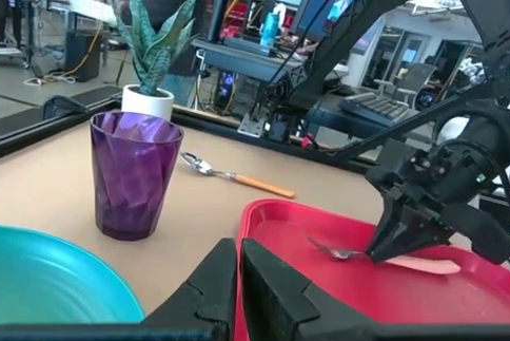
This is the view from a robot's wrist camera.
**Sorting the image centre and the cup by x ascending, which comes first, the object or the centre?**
the object

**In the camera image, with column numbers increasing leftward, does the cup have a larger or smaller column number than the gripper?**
larger

